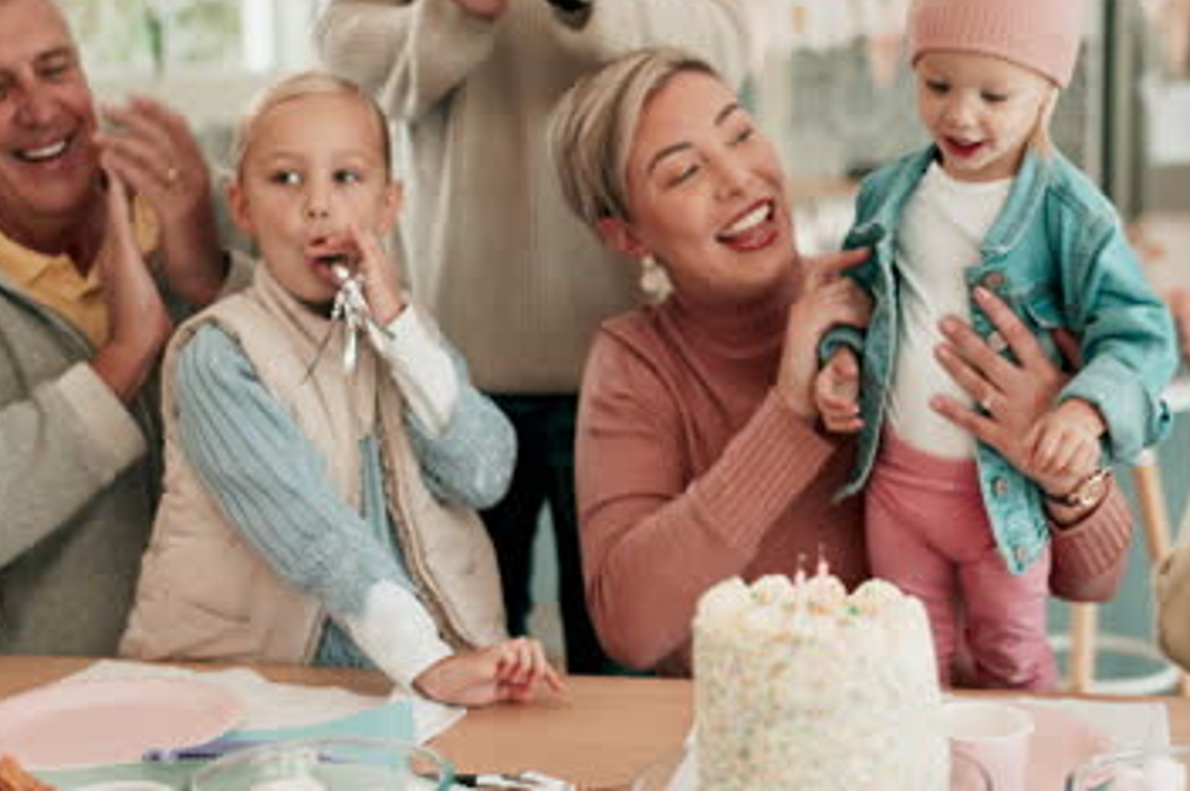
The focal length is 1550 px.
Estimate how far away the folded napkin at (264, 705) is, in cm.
143.0
